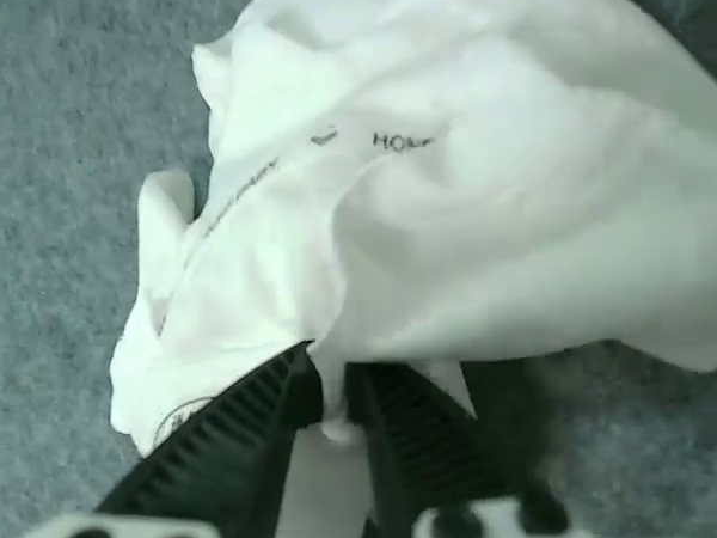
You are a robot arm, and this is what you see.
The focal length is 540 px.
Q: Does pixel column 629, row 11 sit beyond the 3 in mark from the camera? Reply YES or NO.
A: YES
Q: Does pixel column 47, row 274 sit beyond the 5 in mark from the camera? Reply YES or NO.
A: YES
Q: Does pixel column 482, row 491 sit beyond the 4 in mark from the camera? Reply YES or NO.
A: NO
